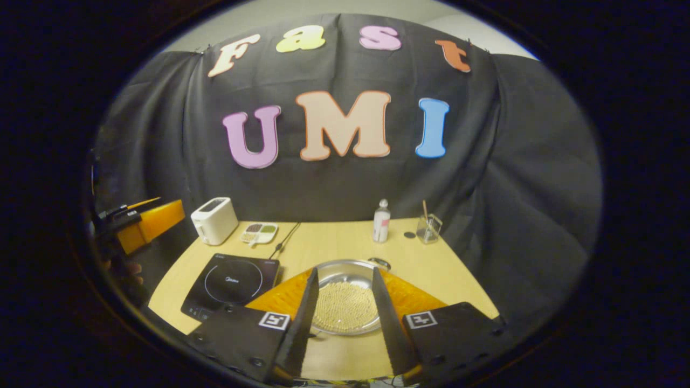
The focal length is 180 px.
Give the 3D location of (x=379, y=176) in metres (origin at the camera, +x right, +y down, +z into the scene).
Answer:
(0.144, -0.106, 0.732)

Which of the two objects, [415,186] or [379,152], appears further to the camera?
[415,186]

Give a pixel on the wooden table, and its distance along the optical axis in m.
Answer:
(334, 242), 0.688 m

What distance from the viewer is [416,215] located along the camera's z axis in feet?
2.783

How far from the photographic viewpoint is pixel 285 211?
789 millimetres

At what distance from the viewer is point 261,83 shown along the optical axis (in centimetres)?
50.5

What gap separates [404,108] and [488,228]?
2.736 feet

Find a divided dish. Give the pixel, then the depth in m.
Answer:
[259,233], 0.695 m

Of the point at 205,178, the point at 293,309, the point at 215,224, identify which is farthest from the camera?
the point at 205,178

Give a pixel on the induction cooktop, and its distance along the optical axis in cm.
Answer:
[230,283], 36.9 cm

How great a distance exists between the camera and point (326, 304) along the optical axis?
39.0 centimetres

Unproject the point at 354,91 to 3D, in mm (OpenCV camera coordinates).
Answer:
(33, -471, 555)

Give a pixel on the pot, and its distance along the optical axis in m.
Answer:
(345, 296), 0.421 m

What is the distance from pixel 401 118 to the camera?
610 mm

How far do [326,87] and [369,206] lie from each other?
625mm

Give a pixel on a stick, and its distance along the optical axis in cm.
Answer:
(425,210), 69.3 cm

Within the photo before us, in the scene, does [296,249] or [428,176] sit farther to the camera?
[428,176]

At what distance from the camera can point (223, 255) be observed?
485 millimetres

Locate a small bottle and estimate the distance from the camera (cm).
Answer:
(381, 220), 63.5 cm

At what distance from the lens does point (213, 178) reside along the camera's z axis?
2.179ft

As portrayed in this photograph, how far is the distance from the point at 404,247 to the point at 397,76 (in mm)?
809

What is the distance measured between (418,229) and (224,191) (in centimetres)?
94.4

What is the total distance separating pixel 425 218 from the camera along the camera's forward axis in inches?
26.87
